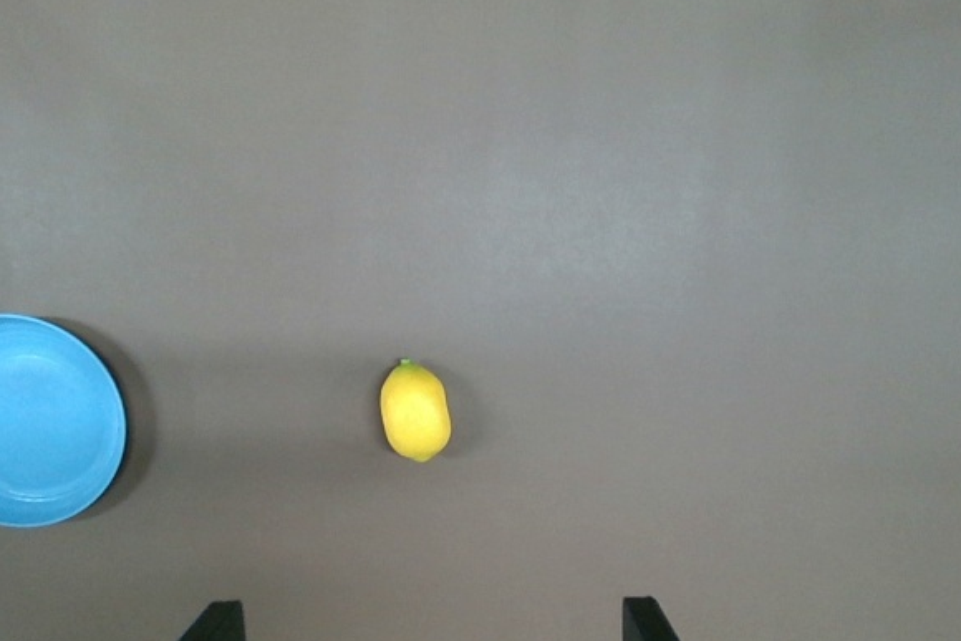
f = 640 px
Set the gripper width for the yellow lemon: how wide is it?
60 mm
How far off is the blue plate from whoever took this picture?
586 mm
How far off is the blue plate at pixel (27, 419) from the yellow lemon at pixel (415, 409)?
365 mm
